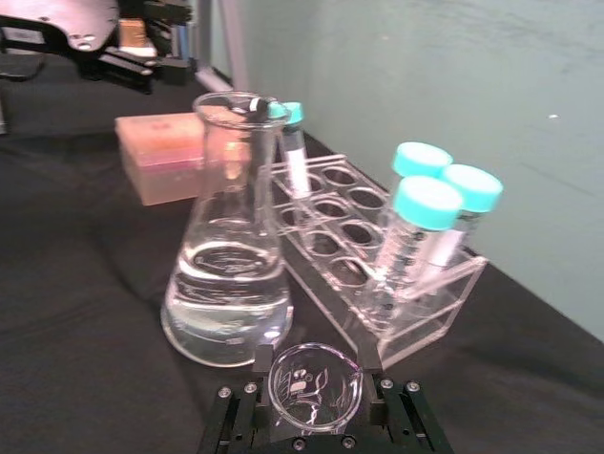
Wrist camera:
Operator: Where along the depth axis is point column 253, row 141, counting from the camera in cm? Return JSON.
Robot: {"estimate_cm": 16.3}
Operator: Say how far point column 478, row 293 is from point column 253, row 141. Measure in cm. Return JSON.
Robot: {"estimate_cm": 25.4}
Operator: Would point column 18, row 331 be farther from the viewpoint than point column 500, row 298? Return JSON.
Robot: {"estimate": false}
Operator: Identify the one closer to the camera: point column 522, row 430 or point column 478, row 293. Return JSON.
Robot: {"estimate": "point column 522, row 430"}
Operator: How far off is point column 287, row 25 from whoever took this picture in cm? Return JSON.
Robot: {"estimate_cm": 108.3}
